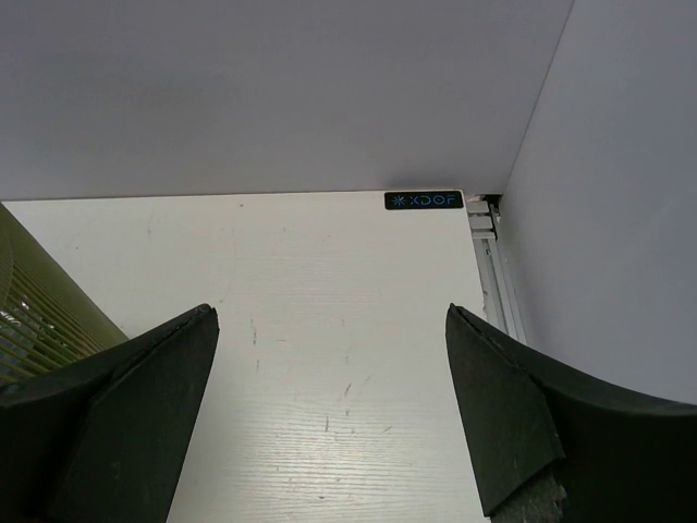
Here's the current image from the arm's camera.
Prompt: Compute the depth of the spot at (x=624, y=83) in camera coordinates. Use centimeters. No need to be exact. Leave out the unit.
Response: 34

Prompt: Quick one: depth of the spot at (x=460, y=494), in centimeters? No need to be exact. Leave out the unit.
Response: 41

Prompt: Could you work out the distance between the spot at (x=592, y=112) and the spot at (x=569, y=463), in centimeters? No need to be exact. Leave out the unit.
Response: 40

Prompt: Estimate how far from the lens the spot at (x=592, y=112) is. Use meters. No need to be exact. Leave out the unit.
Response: 0.38

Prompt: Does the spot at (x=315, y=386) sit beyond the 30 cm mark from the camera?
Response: yes

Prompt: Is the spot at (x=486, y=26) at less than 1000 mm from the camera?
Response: yes

